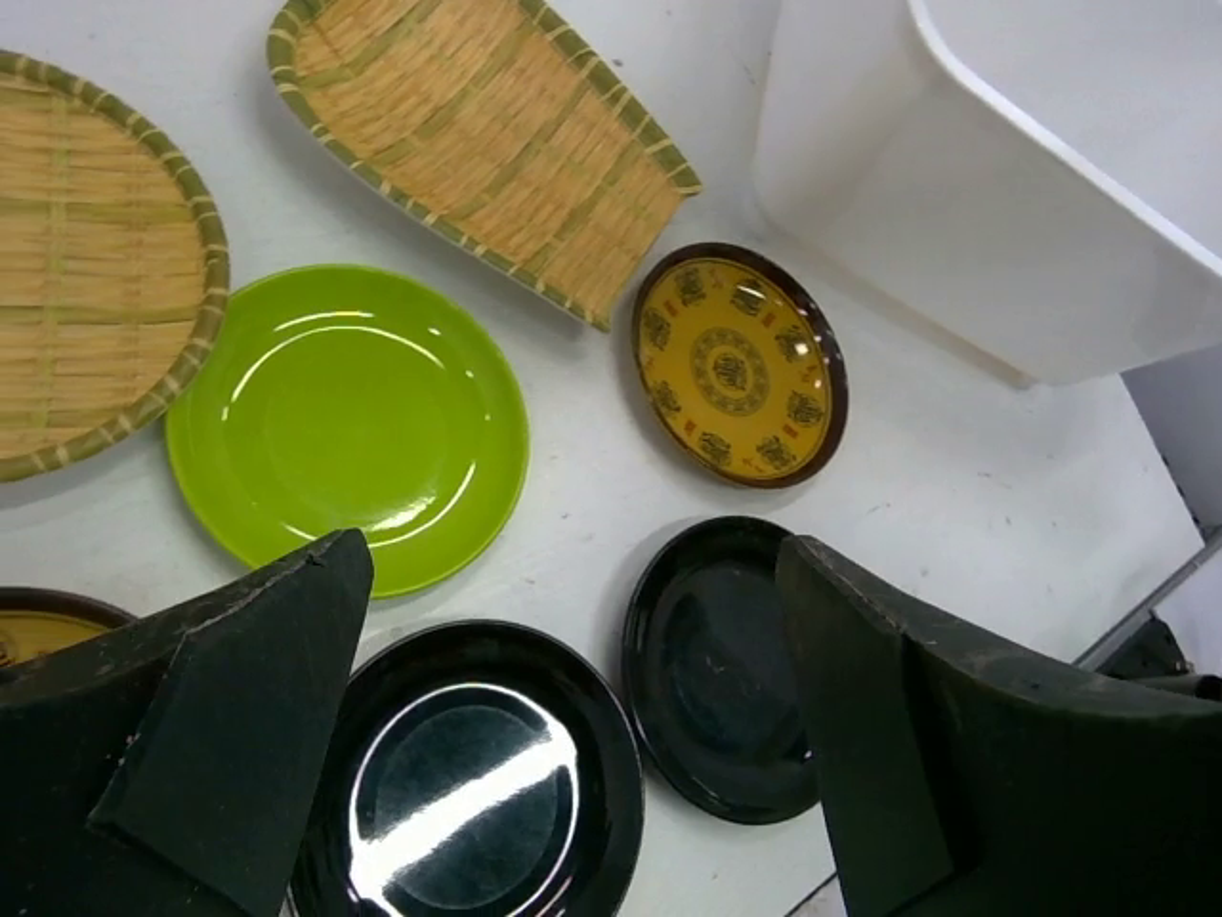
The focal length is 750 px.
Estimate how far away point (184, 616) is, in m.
0.098
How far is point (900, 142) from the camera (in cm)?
37.7
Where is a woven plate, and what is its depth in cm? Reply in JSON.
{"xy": [111, 237], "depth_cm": 30.0}
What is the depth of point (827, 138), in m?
0.399
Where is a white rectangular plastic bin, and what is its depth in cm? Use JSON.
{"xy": [1003, 161], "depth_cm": 36.5}
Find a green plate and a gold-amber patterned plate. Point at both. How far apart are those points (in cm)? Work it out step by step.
Green plate: pixel (354, 402), depth ≈ 33.4 cm
Gold-amber patterned plate: pixel (739, 363), depth ≈ 44.7 cm
Gap in the image plane ≈ 19.6 cm
Depth gap = 44.7 − 33.4 = 11.3 cm
Total distance = √(gap in the image plane² + depth gap²) = √(19.6² + 11.3²) = 22.6 cm
